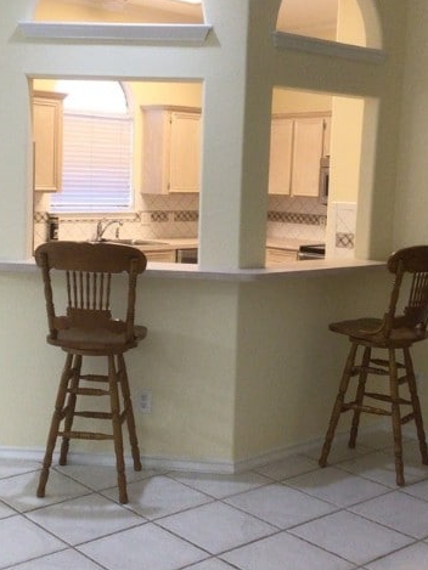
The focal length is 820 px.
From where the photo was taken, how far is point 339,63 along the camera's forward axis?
4.12m

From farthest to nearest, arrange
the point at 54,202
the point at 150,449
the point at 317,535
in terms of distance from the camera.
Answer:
the point at 54,202 → the point at 150,449 → the point at 317,535

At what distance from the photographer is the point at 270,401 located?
410 cm

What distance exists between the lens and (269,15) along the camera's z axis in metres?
3.77

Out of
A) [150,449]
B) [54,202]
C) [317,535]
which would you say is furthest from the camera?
[54,202]

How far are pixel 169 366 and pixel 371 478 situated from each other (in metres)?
1.11

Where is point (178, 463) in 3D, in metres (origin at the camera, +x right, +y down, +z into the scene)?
(-0.17, 0.86, 3.98)

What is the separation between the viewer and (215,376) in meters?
3.92

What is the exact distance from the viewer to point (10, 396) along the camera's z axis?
401cm

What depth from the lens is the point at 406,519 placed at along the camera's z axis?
3.57 m

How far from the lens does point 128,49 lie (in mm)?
3749

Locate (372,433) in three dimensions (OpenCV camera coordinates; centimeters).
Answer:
(90, 84, 471)

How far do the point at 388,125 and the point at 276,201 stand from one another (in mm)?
3154

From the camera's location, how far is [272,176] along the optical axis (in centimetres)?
709

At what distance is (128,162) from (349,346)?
126 inches

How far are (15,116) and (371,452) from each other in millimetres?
2501

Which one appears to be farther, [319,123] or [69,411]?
[319,123]

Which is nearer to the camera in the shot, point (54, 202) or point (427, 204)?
point (427, 204)

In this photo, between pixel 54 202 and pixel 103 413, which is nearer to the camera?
pixel 103 413

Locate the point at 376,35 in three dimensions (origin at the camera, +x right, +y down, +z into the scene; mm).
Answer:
(854, -1313, 4295)

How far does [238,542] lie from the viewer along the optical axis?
129 inches

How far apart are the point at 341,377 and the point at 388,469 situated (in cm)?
56

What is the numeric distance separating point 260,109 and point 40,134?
2.60 meters
